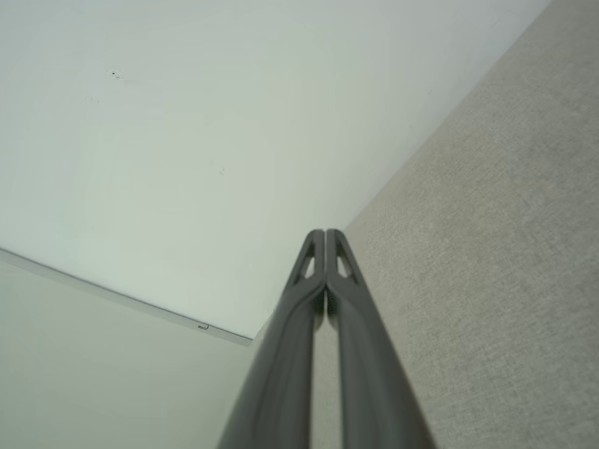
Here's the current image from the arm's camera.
[INFO] straight-line distance the surface at (204, 225) to the surface at (226, 190): 137 mm.
[INFO] straight-line distance the surface at (60, 157) to the surface at (538, 54): 943 mm.
[INFO] straight-line distance the surface at (354, 135) to the surface at (31, 325): 1054 mm.
[INFO] camera-to-surface at (538, 54) distance: 264 mm.
[INFO] distance camera to the surface at (226, 190): 737 mm.
